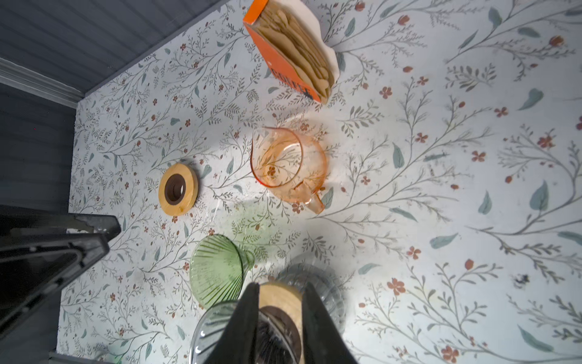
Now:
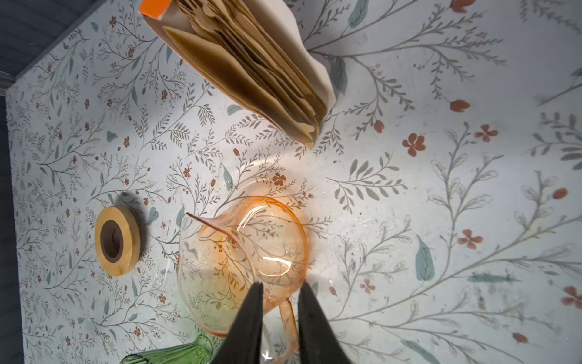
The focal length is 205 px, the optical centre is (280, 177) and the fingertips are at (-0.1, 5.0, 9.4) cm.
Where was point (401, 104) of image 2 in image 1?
[376, 73]
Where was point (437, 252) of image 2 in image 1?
[404, 149]
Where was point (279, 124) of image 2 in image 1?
[310, 80]
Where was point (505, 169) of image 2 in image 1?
[434, 97]
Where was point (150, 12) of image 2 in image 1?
[247, 20]
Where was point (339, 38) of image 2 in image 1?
[339, 43]
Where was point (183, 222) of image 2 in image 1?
[232, 170]
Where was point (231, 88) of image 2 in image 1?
[286, 56]
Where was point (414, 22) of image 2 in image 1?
[380, 31]
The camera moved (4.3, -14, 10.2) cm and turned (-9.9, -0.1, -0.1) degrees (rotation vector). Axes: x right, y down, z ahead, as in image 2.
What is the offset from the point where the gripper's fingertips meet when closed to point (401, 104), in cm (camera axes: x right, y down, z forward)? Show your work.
Match in image 1: (376, 73)
Lens distortion: small, but non-square pixels can throw off triangulation
Estimated depth: about 17.5 cm
Right of the camera: about 10.4 cm
Down from the camera: about -5.9 cm
Offset = (right, down, depth) - fingertips = (10.4, -5.9, 17.5) - (-0.1, 5.0, 9.4) = (10.5, -10.9, 8.1) cm
Would the fingertips close on that exact spot? no
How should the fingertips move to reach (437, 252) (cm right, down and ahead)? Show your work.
Match in image 1: (404, 149)
Lens distortion: small
With the camera's turn undone = (404, 149) rotated by (9.9, 0.1, 0.1) degrees = (410, 112)
Disparity in y = 112 - 252 = -140 px
Pixels from centre = 112 - 177 = -65 px
Depth = (focal length * move down - pixels from centre * move ahead) / disparity = (205 * (-14) - (-65) * 10.2) / (-140) = (-2870 - (-663)) / (-140) = -2207 / (-140) = 15.8 cm
Right of the camera: about 12.2 cm
Down from the camera: about 5.4 cm
Offset = (right, down, depth) - fingertips = (12.2, 5.4, 15.8) - (-0.1, 5.0, 9.4) = (12.3, 0.4, 6.4) cm
Would the fingertips close on that exact spot? no
